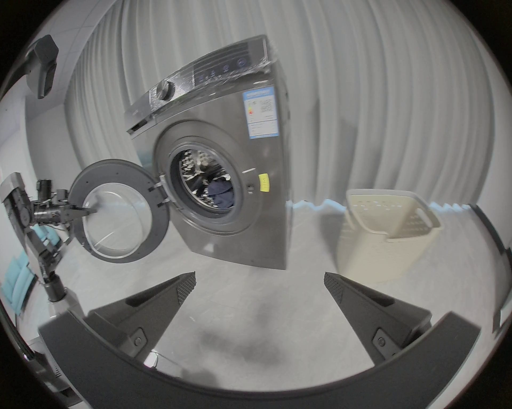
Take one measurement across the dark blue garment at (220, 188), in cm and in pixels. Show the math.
Physical span ≈ 13.9 cm
Endpoints: (220, 178), (221, 208)
Apparent span = √((221 - 220)² + (208 - 178)²) = 30 px
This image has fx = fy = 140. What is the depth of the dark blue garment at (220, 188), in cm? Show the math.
Distance from the camera = focal length × physical span / apparent span = 140 × 13.9 / 30 = 64.9 cm
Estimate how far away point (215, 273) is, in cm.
68.9
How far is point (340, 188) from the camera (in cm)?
90.5
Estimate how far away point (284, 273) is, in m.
0.639
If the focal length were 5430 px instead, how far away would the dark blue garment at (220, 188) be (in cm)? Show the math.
Distance from the camera = focal length × physical span / apparent span = 5430 × 13.9 / 30 = 2515.9 cm
